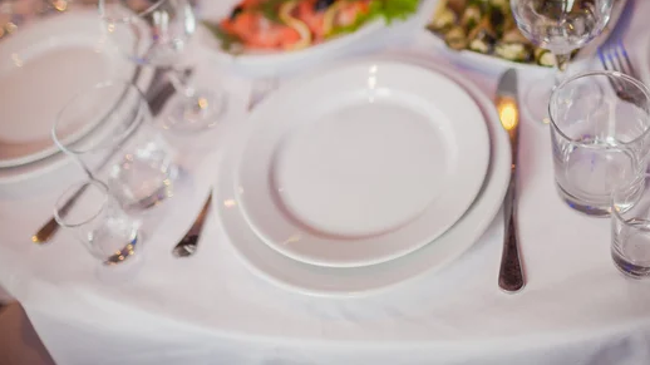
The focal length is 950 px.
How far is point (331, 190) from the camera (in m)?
0.870
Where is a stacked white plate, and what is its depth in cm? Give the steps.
Position in the image: (363, 176)
Opposite edges: (222, 223), (503, 133)
Span in the image = √((503 - 222)² + (223 - 133)²) = 295 px
Physical span ≈ 26.8 cm
Depth = focal length × physical span / span in the image = 950 × 26.8 / 295 = 86.3 cm
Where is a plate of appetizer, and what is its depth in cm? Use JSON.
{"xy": [314, 3], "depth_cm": 104.4}
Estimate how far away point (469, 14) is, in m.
0.965
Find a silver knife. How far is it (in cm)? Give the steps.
Position in the image: (511, 127)
Opposite edges: (508, 69), (511, 292)
Span in the image = √((511 - 508)² + (292 - 69)²) = 223 px
Physical span ≈ 18.9 cm
Depth = focal length × physical span / span in the image = 950 × 18.9 / 223 = 80.5 cm
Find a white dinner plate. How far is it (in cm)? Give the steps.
Position in the image: (379, 271)
Opposite edges: (246, 264), (507, 186)
Span in the image = √((507 - 246)² + (264 - 186)²) = 272 px
Physical span ≈ 22.7 cm
Depth = focal length × physical span / span in the image = 950 × 22.7 / 272 = 79.3 cm
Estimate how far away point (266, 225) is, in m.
0.833
